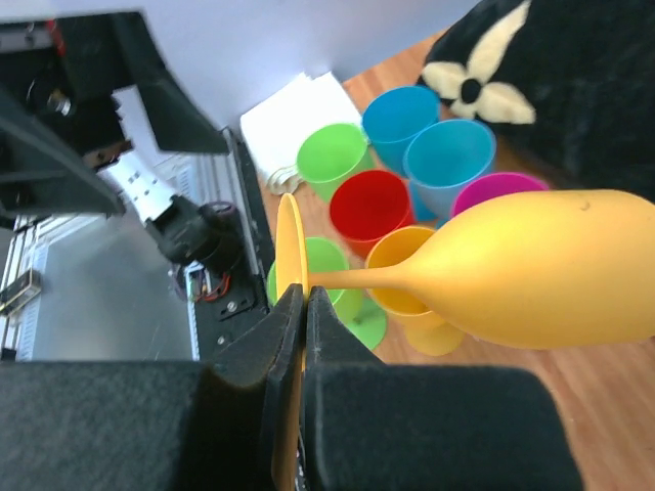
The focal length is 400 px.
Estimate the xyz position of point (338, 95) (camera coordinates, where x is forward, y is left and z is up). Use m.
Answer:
(0.709, -0.025, 0.263)

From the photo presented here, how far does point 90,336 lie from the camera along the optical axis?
678 millimetres

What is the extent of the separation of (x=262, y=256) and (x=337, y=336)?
548 mm

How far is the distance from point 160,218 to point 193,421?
0.531m

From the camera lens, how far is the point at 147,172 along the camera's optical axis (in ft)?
1.764

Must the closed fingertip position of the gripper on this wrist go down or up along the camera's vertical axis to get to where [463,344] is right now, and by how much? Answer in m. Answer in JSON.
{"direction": "down", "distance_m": 0.097}

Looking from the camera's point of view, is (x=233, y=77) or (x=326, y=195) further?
(x=233, y=77)

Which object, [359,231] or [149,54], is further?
[359,231]

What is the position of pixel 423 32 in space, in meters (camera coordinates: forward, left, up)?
(0.746, -0.186, 0.398)

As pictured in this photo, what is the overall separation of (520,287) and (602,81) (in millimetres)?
293

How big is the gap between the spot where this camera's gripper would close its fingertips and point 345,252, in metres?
0.423

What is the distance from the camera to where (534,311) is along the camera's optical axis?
0.145m

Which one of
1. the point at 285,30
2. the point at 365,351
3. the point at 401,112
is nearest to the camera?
the point at 365,351

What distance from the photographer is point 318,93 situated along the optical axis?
72.2 cm

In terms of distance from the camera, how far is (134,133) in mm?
745

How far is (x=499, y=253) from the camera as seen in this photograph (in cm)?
14.8

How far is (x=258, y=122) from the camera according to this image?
29.45 inches

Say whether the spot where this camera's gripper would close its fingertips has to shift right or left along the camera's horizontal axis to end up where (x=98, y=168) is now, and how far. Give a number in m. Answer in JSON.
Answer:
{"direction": "left", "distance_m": 0.159}

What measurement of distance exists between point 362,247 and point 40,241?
819 millimetres

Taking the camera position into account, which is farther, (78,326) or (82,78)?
(78,326)

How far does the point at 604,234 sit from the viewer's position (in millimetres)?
141

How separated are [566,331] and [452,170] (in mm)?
318

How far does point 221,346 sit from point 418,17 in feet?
2.175

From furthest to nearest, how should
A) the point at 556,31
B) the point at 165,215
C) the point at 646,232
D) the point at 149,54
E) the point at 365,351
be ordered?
the point at 165,215, the point at 556,31, the point at 149,54, the point at 646,232, the point at 365,351

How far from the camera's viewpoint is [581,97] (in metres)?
0.353

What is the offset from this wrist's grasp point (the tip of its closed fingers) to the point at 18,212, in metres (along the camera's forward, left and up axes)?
(0.084, 0.174, 0.038)

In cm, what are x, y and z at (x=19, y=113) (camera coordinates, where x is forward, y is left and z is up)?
(20.8, 16.1, 6.9)
